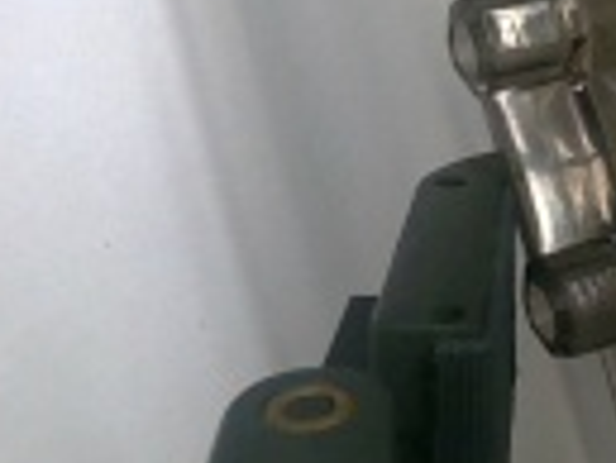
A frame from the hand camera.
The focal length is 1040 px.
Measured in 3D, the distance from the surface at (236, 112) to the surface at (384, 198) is two centimetres.
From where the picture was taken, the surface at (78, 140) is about fourteen centimetres away.
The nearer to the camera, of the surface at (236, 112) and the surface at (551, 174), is the surface at (551, 174).
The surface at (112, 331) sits fourteen centimetres from the camera.
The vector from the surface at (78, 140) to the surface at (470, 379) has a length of eight centimetres.
